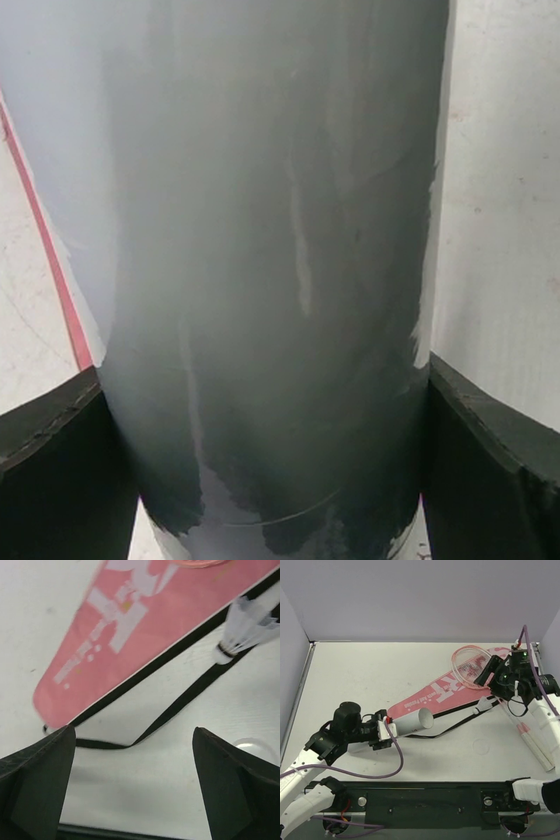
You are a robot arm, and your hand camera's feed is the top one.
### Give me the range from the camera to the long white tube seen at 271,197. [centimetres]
7.7 centimetres

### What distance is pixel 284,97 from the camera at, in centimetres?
7.2 centimetres

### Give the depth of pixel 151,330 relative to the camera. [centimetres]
9.0 centimetres

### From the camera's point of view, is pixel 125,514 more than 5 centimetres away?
yes

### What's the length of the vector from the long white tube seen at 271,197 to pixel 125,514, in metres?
0.081 metres

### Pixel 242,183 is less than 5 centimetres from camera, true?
no

